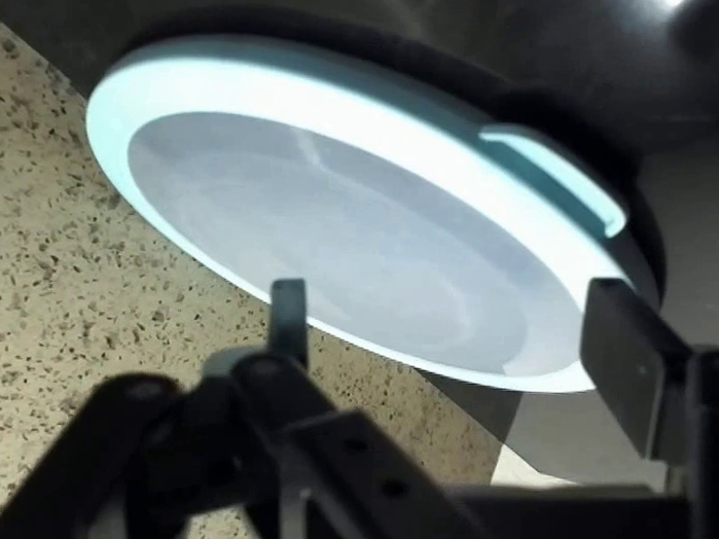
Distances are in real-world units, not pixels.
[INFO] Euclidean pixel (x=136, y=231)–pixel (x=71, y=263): 0.036 m.
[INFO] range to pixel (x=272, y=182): 0.271 m.
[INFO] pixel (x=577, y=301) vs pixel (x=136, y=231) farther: Pixel (x=136, y=231).
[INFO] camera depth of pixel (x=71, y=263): 0.322 m.
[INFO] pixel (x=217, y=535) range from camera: 0.401 m.
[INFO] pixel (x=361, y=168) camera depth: 0.241 m.
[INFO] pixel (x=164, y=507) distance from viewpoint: 0.114 m.
